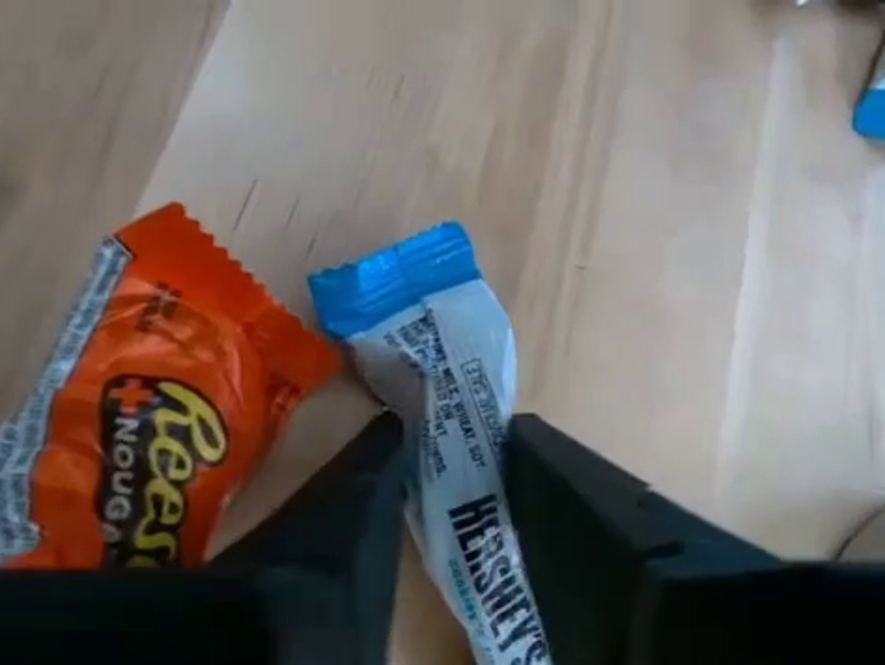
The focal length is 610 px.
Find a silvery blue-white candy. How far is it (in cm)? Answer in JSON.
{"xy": [439, 355], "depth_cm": 9.6}
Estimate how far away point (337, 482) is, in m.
0.08
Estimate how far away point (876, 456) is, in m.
0.16
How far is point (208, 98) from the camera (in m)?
0.10
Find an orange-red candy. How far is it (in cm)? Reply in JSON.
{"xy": [140, 439], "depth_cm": 7.4}
